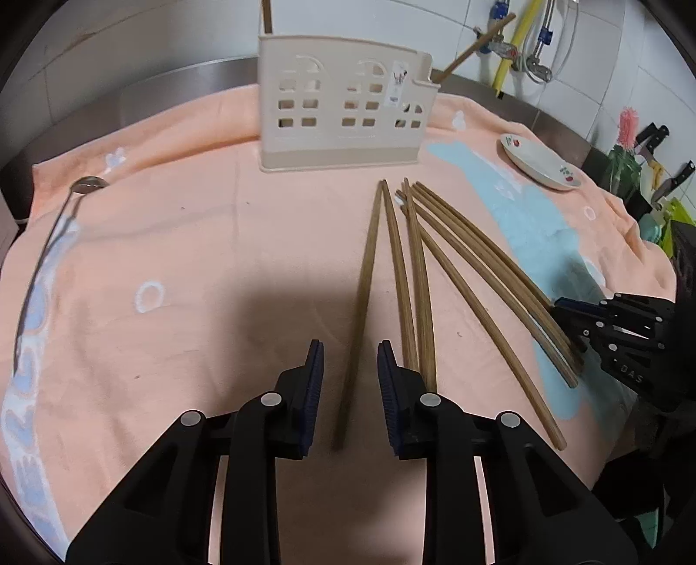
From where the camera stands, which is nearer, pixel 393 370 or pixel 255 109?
pixel 393 370

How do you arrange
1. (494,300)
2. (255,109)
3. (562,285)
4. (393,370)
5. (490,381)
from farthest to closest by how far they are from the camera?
(255,109) > (562,285) > (494,300) > (490,381) > (393,370)

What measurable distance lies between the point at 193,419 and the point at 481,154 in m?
0.490

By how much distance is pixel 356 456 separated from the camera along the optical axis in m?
0.111

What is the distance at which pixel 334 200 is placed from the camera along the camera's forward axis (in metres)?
0.231

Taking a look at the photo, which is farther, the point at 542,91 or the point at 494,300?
the point at 542,91

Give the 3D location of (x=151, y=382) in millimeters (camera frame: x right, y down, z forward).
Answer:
(-112, 57, 112)

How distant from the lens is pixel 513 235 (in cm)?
24.4

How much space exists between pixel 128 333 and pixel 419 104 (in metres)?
0.333

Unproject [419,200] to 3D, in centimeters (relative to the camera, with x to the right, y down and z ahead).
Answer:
(6.8, -7.9, 25.1)

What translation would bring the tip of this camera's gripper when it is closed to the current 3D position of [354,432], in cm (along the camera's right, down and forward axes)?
(0.2, 4.1, -1.2)

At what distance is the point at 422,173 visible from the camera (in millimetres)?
293

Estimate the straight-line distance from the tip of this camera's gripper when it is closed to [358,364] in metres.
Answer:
0.017

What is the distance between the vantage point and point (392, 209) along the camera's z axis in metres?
0.230

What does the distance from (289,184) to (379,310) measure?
0.151 metres

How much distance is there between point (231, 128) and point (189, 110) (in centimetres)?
6.6

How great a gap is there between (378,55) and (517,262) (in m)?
0.232

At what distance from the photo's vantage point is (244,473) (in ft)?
0.146

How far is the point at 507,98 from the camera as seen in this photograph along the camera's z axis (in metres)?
0.395

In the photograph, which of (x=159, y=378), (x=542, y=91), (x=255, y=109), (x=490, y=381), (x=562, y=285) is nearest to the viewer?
(x=159, y=378)

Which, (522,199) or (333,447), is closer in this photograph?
(333,447)

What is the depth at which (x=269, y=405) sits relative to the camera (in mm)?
70

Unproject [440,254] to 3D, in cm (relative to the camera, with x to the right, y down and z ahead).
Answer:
(7.1, -2.1, 20.4)

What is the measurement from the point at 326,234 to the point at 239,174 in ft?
0.412

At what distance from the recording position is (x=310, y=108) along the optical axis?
0.209m

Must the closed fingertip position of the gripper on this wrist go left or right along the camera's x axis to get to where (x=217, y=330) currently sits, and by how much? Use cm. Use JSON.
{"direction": "left", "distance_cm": 7.7}

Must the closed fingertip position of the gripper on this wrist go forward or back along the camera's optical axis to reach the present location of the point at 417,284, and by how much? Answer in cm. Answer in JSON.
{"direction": "forward", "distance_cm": 5.1}
